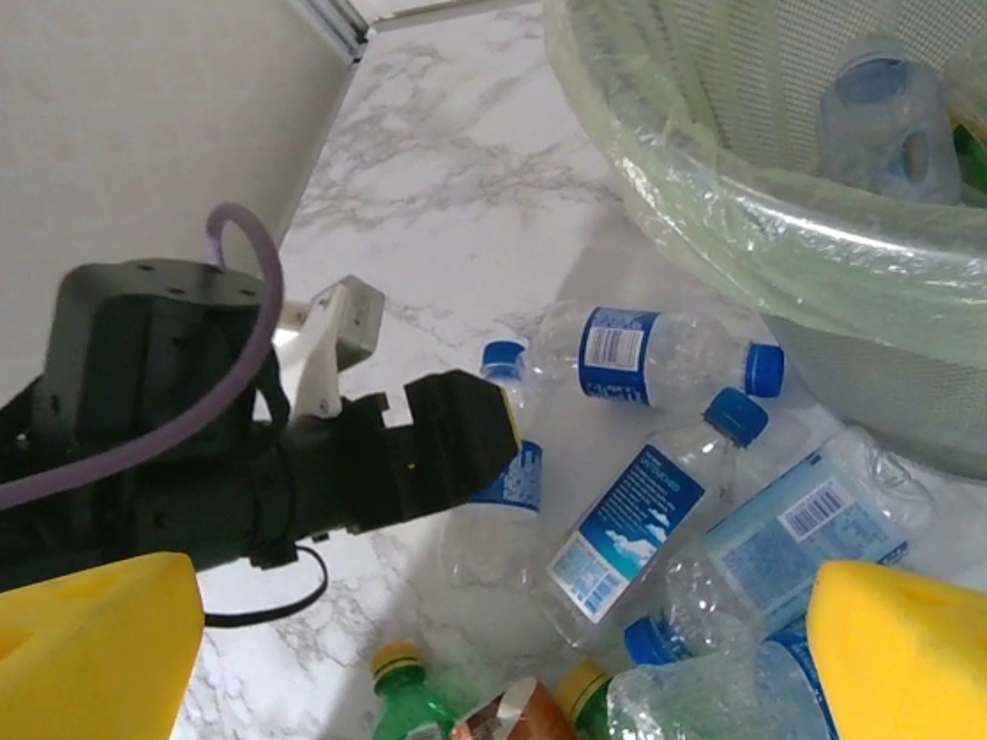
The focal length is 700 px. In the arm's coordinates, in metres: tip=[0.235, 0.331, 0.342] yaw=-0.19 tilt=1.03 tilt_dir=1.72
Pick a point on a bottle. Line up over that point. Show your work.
Bottle: at (671, 488)
Where the gripper would land: (797, 679)
Offset right in the image ≈ -0.048 m
Offset up in the image ≈ 0.092 m
Image right, in the arm's axes = (cos(yaw), sin(yaw)) = (cos(-0.19), sin(-0.19)) = (0.982, -0.189)
Image up, in the arm's axes = (-sin(yaw), cos(yaw)) = (0.189, 0.982)
Move = offset right × image right + offset up × image up = -0.048 × (0.982, -0.189) + 0.092 × (0.189, 0.982) = (-0.030, 0.099) m
Goal = tip + move = (0.235, 0.331) + (-0.030, 0.099) = (0.205, 0.430) m
Distance to move = √((-0.030)² + 0.099²) = 0.103 m
Lined up before moving (within 0.02 m)? 0.103 ≥ 0.02, so no
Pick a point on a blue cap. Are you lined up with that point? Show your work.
Blue cap: at (735, 414)
Where the gripper would land: (797, 679)
Offset right in the image ≈ -0.013 m
Offset up in the image ≈ 0.132 m
Image right, in the arm's axes = (cos(yaw), sin(yaw)) = (cos(-0.19), sin(-0.19)) = (0.982, -0.189)
Image up, in the arm's axes = (-sin(yaw), cos(yaw)) = (0.189, 0.982)
Move = offset right × image right + offset up × image up = -0.013 × (0.982, -0.189) + 0.132 × (0.189, 0.982) = (0.012, 0.132) m
Goal = tip + move = (0.235, 0.331) + (0.012, 0.132) = (0.247, 0.463) m
Distance to move = √(0.012² + 0.132²) = 0.133 m
Lined up (within 0.02 m)? 0.133 ≥ 0.02, so no
